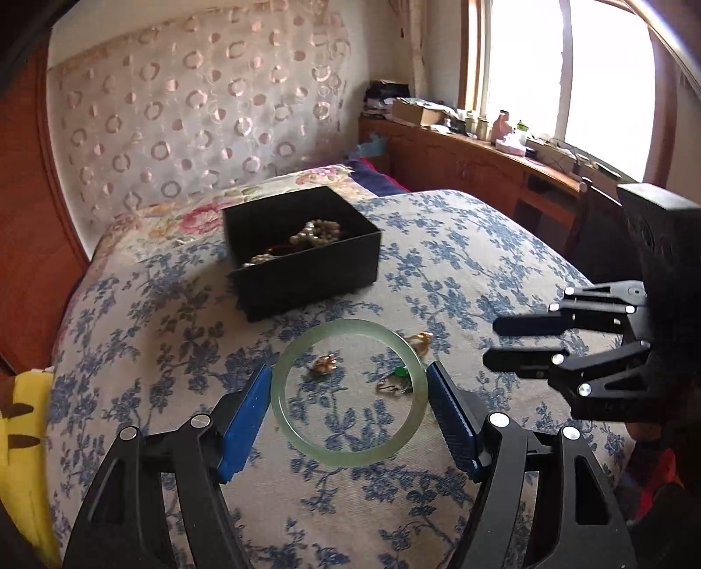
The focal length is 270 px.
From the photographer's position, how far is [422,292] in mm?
253

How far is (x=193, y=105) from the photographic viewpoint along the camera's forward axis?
1.275m

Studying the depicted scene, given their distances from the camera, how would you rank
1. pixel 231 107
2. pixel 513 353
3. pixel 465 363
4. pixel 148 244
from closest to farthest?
1. pixel 513 353
2. pixel 465 363
3. pixel 148 244
4. pixel 231 107

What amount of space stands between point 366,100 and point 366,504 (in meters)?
2.476

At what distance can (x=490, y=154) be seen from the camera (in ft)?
3.709

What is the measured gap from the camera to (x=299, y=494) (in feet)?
0.413

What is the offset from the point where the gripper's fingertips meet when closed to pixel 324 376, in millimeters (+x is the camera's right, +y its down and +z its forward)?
(-18, 22, 58)

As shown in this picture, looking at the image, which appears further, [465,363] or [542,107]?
[542,107]

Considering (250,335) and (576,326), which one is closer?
(576,326)

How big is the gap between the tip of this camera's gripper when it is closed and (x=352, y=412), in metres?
0.056

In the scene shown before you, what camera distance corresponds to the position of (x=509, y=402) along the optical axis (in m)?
0.167

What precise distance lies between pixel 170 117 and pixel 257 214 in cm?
188.2

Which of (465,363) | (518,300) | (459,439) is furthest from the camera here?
(518,300)

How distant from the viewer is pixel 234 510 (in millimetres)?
113

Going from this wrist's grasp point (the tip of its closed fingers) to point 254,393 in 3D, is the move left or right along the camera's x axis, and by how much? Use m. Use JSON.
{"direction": "left", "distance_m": 0.037}

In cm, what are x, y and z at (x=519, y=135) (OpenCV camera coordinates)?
(102.6, -98.6, 116.6)

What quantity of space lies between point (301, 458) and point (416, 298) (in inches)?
6.72

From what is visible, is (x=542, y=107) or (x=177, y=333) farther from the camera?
(x=542, y=107)

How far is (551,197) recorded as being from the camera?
93.4 cm

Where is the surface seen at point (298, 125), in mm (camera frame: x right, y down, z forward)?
(-404, -1339, 1760)

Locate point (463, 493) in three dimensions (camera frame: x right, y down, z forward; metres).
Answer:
(0.070, 0.121, 0.123)

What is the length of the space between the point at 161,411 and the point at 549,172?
154.8cm

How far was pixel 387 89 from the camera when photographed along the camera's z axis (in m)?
1.655

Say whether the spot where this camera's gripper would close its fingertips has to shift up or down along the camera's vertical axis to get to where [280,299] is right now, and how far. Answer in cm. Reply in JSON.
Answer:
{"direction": "up", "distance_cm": 3.3}

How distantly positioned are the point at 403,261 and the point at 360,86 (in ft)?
7.414

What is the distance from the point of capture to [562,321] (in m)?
0.143

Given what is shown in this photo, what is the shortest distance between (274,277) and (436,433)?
16.3cm
